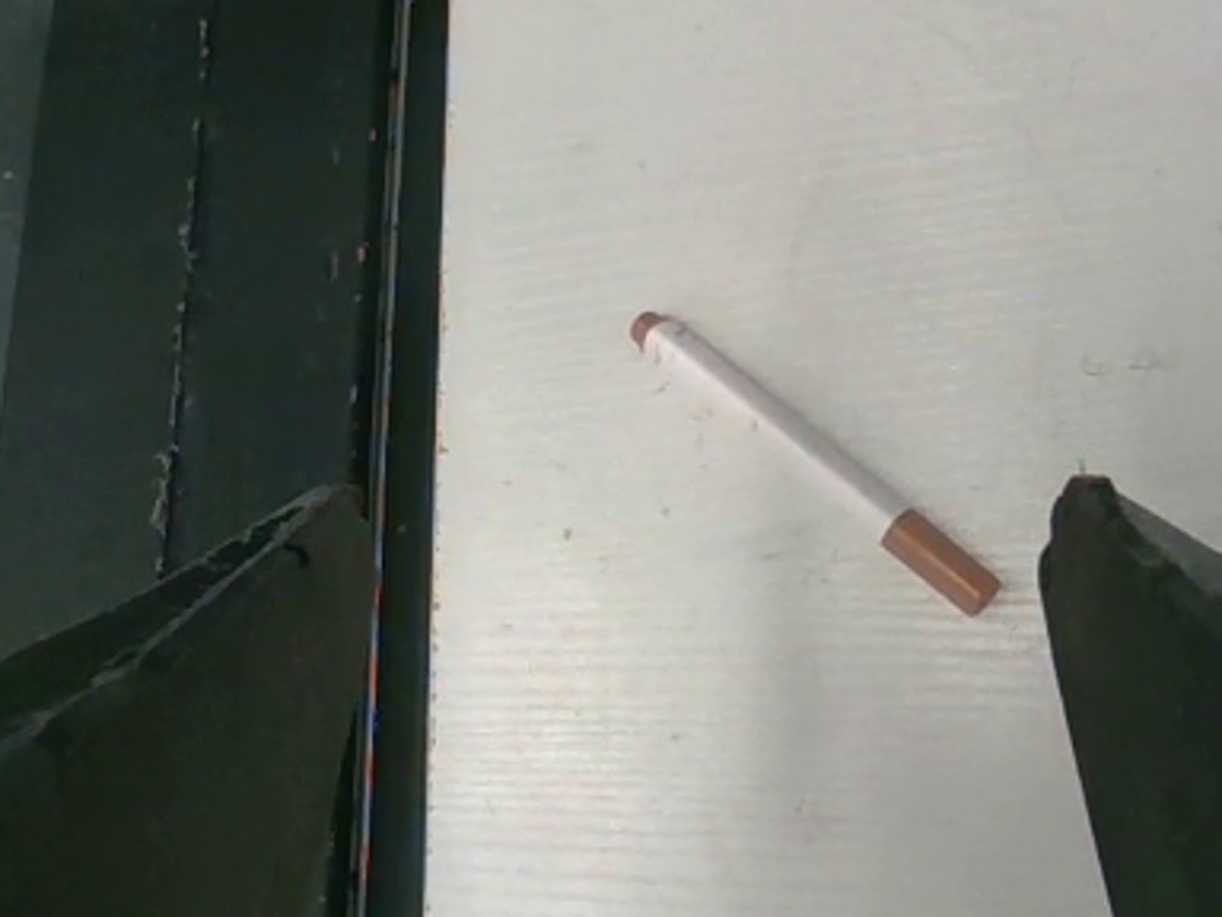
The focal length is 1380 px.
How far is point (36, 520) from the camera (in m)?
0.433
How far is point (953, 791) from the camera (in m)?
0.348
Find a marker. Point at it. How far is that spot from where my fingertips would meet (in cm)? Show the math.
Where the fingertips would meet: at (705, 520), depth ≈ 14.9 cm
Marker: at (673, 345), depth ≈ 38.7 cm
Ahead = object depth - fingertip depth = 38.7 - 14.9 = 23.8 cm
Right of the fingertips ≈ -1.1 cm
Down from the fingertips ≈ -2.1 cm
Total distance = √(ahead² + right² + down²) = √(23.8² + (-1.1)² + (-2.1)²) = 23.9 cm
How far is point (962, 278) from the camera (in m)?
0.378
